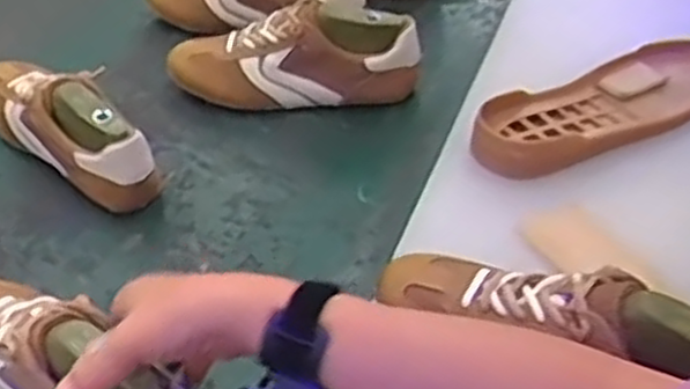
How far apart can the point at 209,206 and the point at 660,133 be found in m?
0.390

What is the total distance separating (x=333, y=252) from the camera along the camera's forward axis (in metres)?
0.739

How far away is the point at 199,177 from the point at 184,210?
1.93 inches

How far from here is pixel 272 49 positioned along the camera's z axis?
87.9 centimetres

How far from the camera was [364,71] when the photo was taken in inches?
34.88

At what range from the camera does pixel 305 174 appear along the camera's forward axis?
0.835 metres

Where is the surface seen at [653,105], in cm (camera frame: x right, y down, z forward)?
(26.7, -7.7, 79.2)

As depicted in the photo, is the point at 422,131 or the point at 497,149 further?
the point at 422,131

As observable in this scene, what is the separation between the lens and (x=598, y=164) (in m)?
0.739

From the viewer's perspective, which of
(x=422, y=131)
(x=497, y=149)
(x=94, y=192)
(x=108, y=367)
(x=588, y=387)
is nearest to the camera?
(x=588, y=387)

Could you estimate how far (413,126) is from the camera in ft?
2.870

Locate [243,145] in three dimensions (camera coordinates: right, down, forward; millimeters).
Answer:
(-100, -48, 879)

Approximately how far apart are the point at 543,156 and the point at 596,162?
51mm

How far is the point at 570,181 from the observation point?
2.424 feet

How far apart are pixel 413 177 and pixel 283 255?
0.512ft

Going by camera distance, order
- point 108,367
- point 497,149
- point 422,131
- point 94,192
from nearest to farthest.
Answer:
1. point 108,367
2. point 497,149
3. point 94,192
4. point 422,131

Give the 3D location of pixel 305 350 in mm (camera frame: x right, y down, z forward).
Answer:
(-21, 84, 489)

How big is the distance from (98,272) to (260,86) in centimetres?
26.2

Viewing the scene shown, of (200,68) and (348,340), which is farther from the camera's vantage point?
(200,68)

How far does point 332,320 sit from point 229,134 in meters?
0.433

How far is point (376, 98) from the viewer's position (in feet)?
2.981

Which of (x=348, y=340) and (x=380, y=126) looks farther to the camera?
(x=380, y=126)

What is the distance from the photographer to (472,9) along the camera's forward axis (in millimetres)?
1056
